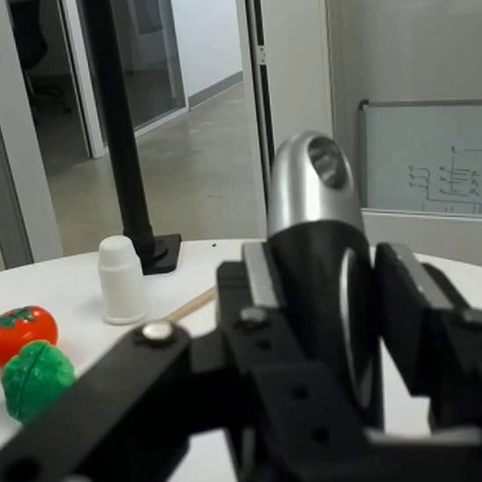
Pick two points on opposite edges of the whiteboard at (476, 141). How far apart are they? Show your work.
Actual size ≈ 31.4 cm
Edge pixels: (473, 215), (478, 102)
Size in pixels = √((478 - 473)² + (215 - 102)²) = 113 px
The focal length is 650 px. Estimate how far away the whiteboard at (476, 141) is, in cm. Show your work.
Distance = focal length × actual size / size in pixels = 650 × 31.4 / 113 = 180.6 cm
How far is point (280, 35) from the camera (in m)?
1.613
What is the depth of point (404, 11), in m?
1.616
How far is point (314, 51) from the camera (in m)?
1.597
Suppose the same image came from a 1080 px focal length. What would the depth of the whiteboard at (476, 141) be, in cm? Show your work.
Distance = focal length × actual size / size in pixels = 1080 × 31.4 / 113 = 300.1 cm
